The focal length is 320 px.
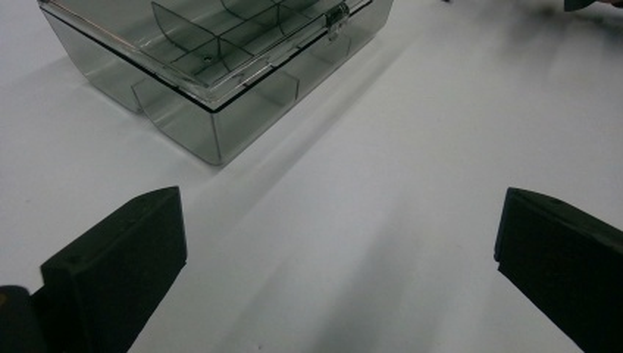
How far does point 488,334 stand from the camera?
13.6 cm

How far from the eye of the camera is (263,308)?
0.439 ft

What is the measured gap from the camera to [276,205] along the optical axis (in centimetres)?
16.3

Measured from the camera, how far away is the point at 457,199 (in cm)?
17.7

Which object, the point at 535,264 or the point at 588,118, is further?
the point at 588,118

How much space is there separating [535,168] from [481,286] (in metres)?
0.095

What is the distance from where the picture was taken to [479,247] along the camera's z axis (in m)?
0.161

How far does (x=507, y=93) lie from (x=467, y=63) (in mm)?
39

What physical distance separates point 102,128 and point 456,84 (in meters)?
0.238

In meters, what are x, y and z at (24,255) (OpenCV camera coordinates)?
(-0.123, 0.034, 0.136)

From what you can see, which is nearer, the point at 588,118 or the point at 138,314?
the point at 138,314

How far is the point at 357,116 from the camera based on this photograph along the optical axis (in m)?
0.207

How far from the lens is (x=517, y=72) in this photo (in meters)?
0.256

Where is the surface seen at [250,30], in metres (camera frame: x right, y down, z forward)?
(-0.047, -0.111, 0.242)

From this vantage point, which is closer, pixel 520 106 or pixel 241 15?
pixel 520 106

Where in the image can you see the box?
(222, 66)

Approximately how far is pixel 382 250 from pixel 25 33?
11.00 inches

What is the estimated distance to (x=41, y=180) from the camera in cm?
15.7
